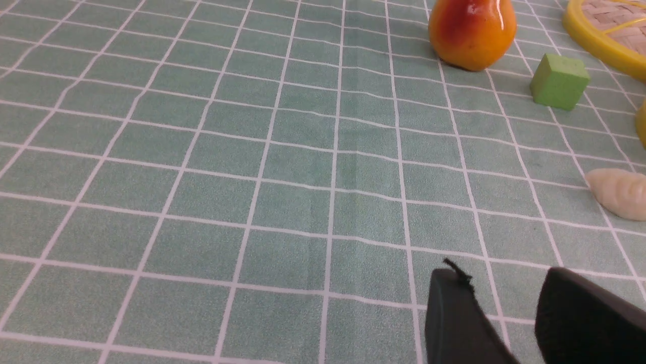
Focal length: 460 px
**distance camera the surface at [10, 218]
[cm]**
Close to 24.4 centimeters.

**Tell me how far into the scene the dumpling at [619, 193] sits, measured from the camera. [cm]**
The depth is 32.4 centimeters.

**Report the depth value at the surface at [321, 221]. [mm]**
Approximately 277 millimeters.

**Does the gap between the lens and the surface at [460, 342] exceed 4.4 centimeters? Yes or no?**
Yes.

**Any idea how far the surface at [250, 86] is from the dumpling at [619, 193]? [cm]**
28.4 centimeters or so.

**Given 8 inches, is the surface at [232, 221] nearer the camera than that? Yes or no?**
No.

